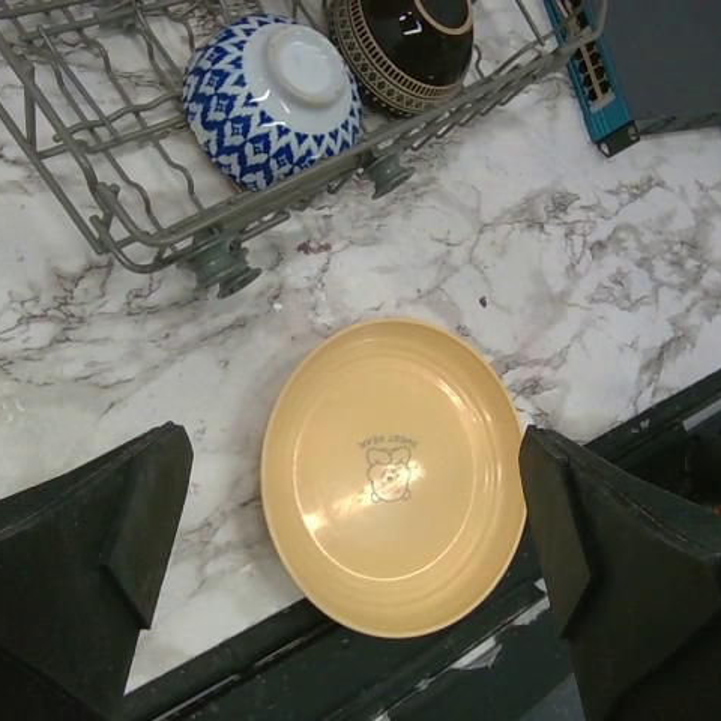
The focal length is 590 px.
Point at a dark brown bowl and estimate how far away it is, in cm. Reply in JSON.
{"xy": [404, 45], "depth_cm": 39.5}
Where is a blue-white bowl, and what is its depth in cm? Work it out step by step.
Position in the image: (272, 98)
Opposite edges: (194, 131), (343, 61)
Span in pixels = √((343 − 194)² + (131 − 61)²) = 165 px
Physical span ≈ 9.8 cm
Depth = focal length × physical span / span in pixels = 590 × 9.8 / 165 = 35.0 cm
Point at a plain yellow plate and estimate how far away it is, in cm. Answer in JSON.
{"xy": [394, 473], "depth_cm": 39.6}
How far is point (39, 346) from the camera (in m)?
0.31
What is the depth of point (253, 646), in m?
0.34
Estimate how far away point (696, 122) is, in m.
0.63
